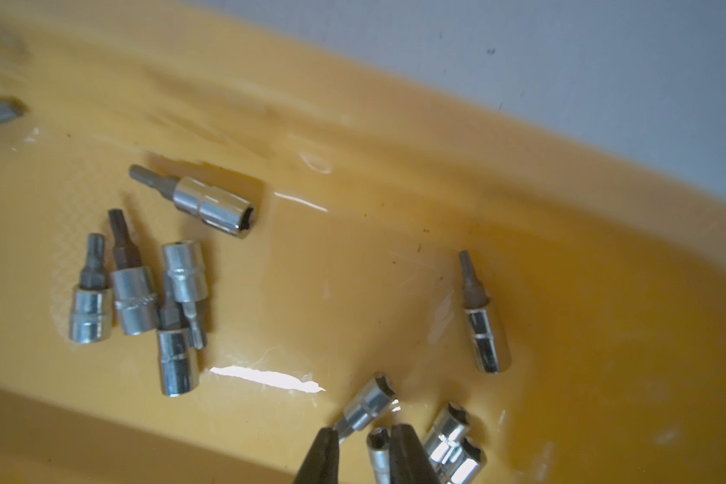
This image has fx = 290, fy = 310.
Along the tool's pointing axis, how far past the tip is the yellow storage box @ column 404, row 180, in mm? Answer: approx. 34 mm
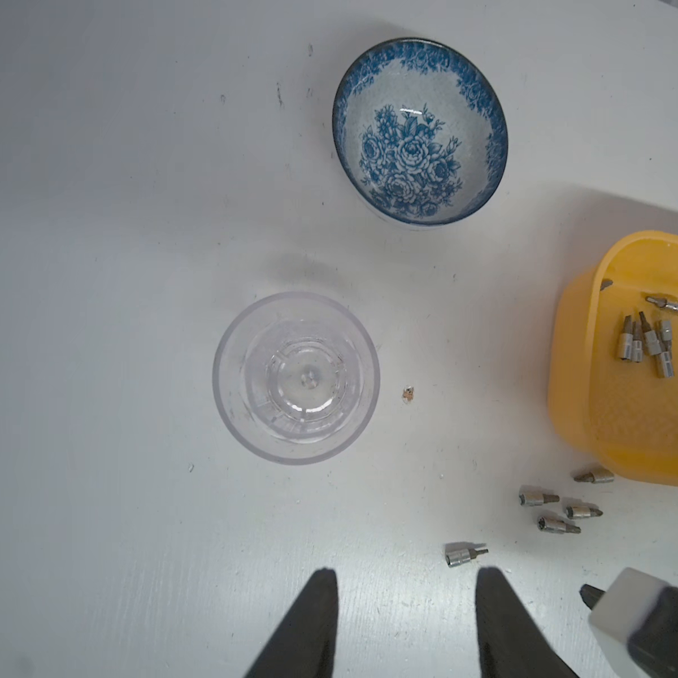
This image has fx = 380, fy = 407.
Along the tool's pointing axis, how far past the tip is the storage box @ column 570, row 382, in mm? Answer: approx. 171 mm
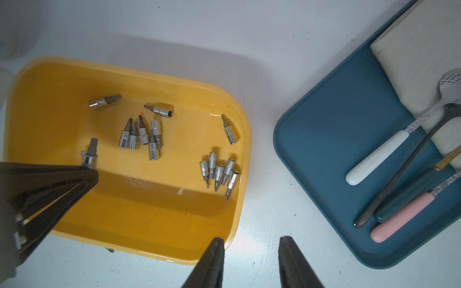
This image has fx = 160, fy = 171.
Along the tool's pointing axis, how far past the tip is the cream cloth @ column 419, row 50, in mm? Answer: approx. 144 mm
